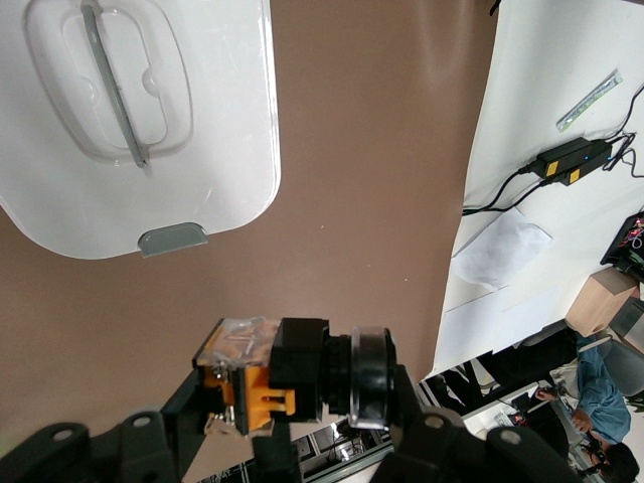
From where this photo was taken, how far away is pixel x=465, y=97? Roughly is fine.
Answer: 0.60 metres.
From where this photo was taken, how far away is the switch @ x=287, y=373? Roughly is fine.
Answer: 0.12 metres.
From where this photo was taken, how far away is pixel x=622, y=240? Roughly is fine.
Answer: 1.15 metres.
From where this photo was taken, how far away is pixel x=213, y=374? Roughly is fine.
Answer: 0.13 metres.
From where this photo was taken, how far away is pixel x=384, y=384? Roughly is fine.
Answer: 0.13 metres.
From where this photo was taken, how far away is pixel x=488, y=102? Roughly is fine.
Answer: 0.63 metres.
